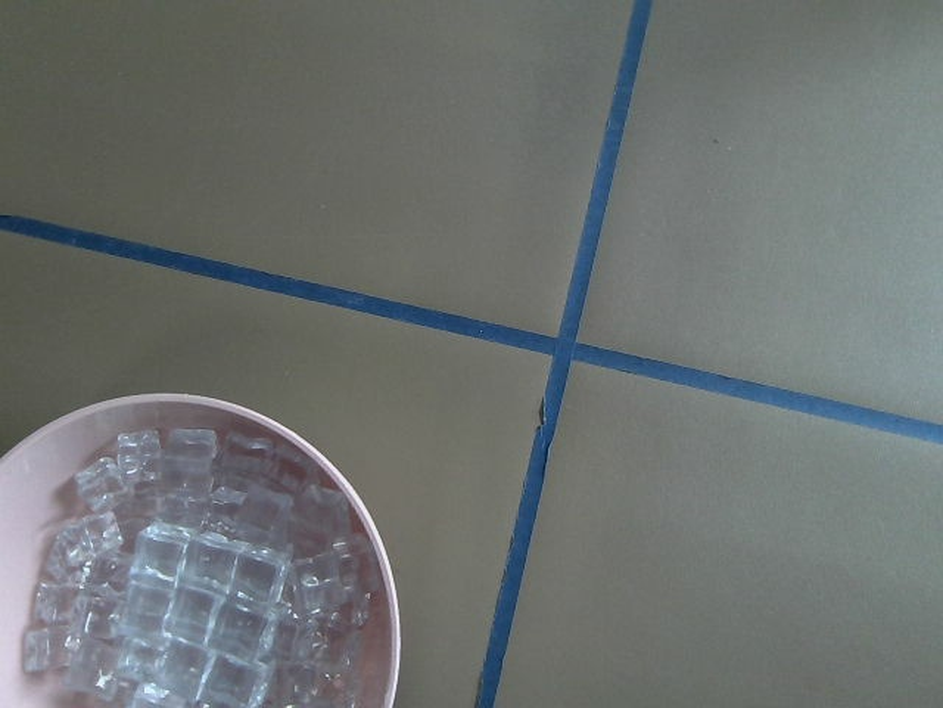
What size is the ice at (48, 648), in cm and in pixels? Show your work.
Physical size ≈ 2.0 cm
Endpoints: (24, 650), (65, 647)
Apparent size = √((65 - 24)² + (650 - 647)²) = 41 px
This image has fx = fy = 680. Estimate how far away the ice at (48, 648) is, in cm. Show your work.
Distance = focal length · physical size / apparent size = 680 · 2.0 / 41 = 33.2 cm
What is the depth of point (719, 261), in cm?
38.2
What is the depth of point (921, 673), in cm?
35.9
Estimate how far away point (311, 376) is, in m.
0.38
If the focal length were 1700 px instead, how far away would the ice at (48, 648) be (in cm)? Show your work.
Distance = focal length · physical size / apparent size = 1700 · 2.0 / 41 = 82.9 cm
